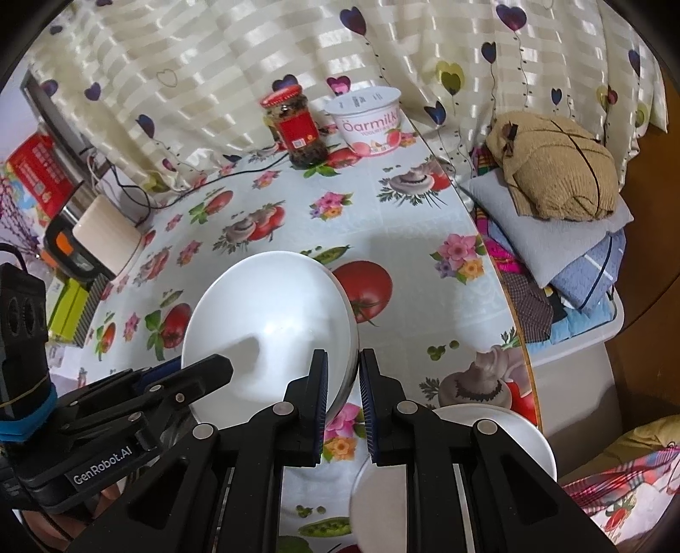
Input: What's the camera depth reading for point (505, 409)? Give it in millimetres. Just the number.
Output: 103
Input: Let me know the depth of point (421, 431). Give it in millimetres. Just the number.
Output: 66
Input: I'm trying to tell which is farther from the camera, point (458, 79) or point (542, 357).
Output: point (542, 357)
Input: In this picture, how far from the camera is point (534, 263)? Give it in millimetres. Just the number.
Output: 370
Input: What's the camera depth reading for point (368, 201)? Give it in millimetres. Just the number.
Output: 301
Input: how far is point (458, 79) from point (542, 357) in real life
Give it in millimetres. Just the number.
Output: 568
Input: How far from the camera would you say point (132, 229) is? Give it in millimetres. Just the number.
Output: 461
